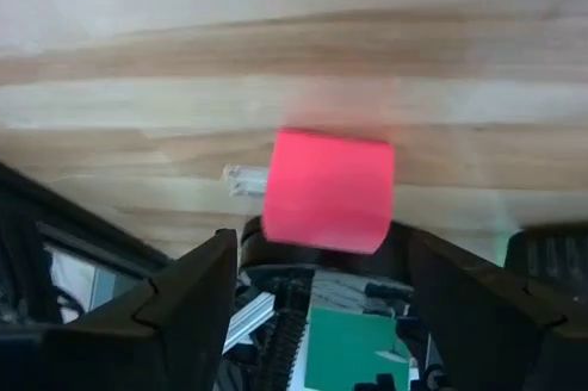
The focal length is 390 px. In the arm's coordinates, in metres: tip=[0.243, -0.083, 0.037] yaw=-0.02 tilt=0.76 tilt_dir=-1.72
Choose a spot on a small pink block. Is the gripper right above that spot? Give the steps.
Small pink block: at (328, 188)
Where the gripper would land: (336, 114)
Error right in the picture ≈ 0.000 m
Error up in the picture ≈ -0.007 m
Picture right, in the arm's axes = (cos(yaw), sin(yaw)) = (cos(-0.02), sin(-0.02)) = (1.000, -0.020)
Picture up, in the arm's axes = (-sin(yaw), cos(yaw)) = (0.020, 1.000)
Move = error right · picture right + error up · picture up = 0.000 · (1.000, -0.020) + (-0.007) · (0.020, 1.000) = (0.000, -0.007) m
New position = tip + move = (0.243, -0.083) + (0.000, -0.007) = (0.243, -0.090) m
Distance to move = √(0.000² + (-0.007)²) = 0.007 m
Lined up (within 0.02 m)? 0.007 < 0.02, so yes
